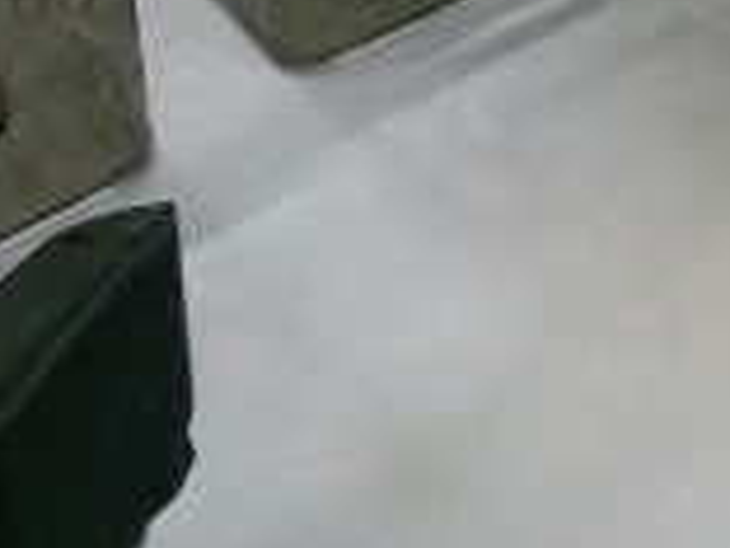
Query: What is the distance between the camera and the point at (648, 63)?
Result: 28.5 centimeters
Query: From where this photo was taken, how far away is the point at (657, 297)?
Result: 23.7 centimeters
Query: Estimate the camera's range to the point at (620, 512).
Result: 20.6 centimeters
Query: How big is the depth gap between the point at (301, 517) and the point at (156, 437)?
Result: 11.0 centimeters
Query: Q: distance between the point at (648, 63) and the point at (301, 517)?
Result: 16.4 centimeters
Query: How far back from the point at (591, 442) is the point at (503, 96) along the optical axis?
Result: 5.8 centimeters
